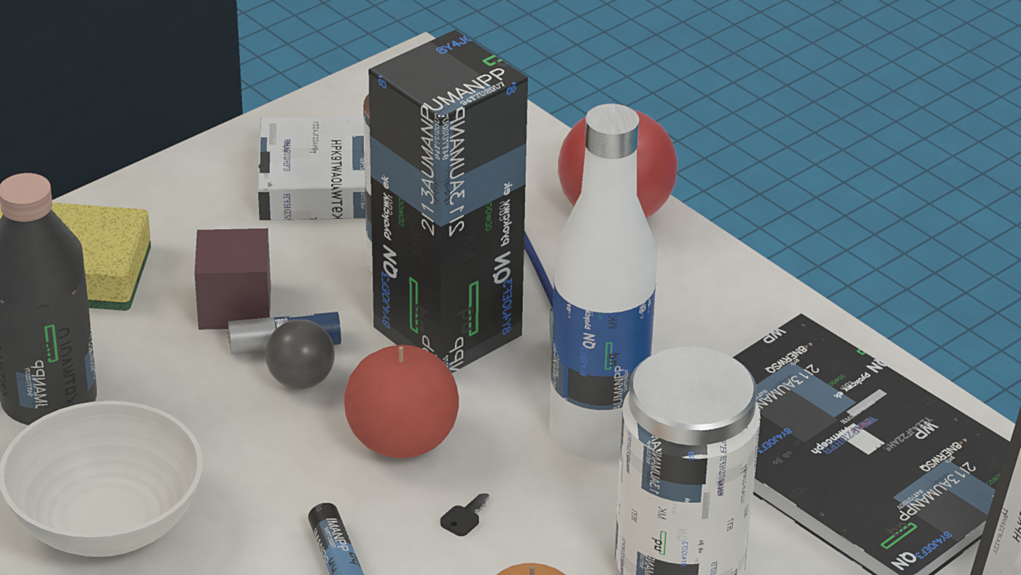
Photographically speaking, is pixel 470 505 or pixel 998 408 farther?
pixel 998 408

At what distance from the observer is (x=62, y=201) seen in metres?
1.86

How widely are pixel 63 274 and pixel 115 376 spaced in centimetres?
12.0

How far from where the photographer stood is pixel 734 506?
1.52 meters

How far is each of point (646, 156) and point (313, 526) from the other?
36.9cm

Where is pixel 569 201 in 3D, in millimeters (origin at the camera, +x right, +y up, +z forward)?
(40, 58, 1841)

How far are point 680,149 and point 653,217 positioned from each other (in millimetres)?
1230

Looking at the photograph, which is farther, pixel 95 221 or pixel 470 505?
pixel 95 221

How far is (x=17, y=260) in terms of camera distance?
160.7cm

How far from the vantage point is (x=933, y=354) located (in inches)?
110.34

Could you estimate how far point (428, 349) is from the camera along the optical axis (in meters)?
1.72

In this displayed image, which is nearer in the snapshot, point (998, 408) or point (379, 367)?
point (379, 367)

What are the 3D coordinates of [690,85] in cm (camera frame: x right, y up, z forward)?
(20.9, 23.5, 318.1)

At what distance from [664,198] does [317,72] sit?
1415 mm

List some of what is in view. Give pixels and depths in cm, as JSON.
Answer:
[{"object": "key", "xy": [464, 516], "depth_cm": 161.6}, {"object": "bowl", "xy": [101, 476], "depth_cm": 163.6}]

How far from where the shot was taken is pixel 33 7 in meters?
2.11

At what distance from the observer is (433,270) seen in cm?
167.1

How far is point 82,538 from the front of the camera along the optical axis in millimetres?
1543
